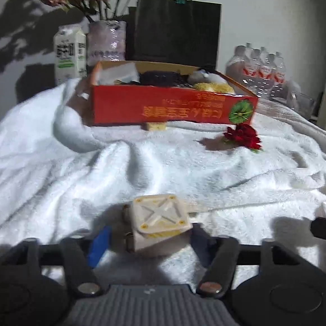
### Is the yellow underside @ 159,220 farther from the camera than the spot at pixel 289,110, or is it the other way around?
The spot at pixel 289,110.

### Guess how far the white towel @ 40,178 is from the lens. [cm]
20.6 cm.

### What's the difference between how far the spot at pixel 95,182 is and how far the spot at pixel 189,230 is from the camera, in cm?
6.3 cm.

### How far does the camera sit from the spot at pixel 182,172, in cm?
24.7 cm.

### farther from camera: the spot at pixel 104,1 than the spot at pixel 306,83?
No.

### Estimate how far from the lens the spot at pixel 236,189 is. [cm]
19.8 cm.

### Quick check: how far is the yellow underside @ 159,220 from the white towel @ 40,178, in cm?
15.3 cm.

